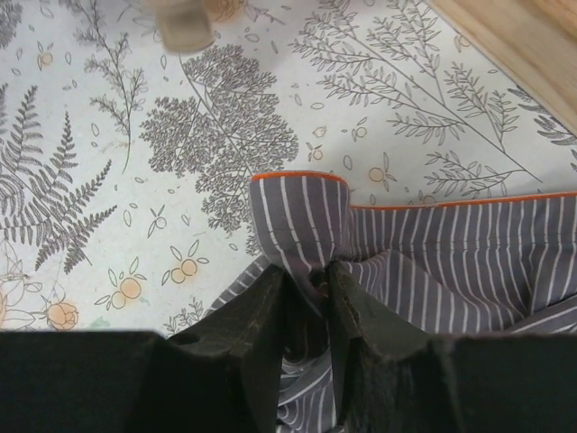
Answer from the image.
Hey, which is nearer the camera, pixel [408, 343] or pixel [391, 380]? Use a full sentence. When pixel [408, 343] and pixel [391, 380] are compared by distance to the camera, the closer is pixel [391, 380].
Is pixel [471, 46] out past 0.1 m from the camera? Yes
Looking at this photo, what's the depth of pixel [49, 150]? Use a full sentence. The range from the camera to pixel [49, 150] is 0.249 m.
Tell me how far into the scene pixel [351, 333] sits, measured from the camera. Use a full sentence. Pixel [351, 333] lies at roughly 0.078 m from the camera.
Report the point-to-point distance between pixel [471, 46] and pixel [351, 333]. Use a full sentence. Pixel [471, 46] and pixel [351, 333] are 0.216 m apart.
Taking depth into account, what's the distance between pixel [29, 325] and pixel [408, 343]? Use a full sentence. A string stretched from pixel [29, 325] to pixel [408, 343] would measure 0.245 m.
